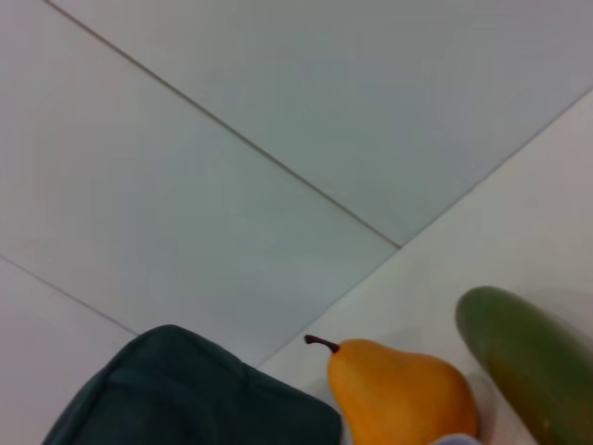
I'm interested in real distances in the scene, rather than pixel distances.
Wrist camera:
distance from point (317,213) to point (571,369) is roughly 33 centimetres
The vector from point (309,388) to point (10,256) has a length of 40 centimetres.
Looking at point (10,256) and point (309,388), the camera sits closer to point (309,388).
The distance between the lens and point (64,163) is 56 centimetres.
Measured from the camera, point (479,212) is 45 centimetres away.
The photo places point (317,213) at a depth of 54 centimetres.
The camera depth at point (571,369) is 23 centimetres.
